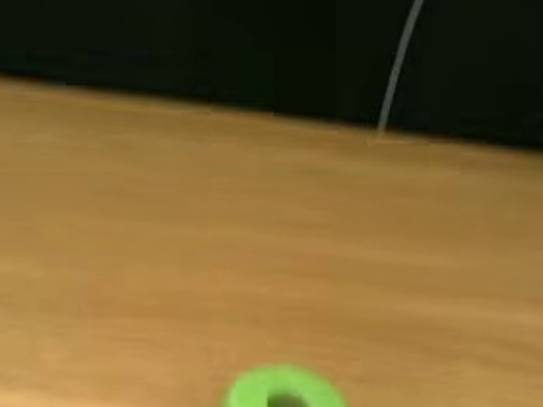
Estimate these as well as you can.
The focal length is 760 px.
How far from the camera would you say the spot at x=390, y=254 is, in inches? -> 17.8 in from the camera.
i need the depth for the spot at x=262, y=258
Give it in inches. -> Estimated at 16.7 in.
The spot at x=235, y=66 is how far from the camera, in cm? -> It's 71.2 cm away.
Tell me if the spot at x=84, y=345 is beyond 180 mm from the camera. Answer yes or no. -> Yes.
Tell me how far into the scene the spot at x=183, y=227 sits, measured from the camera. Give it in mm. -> It's roughly 439 mm from the lens.
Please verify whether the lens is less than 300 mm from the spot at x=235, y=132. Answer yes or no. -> No.
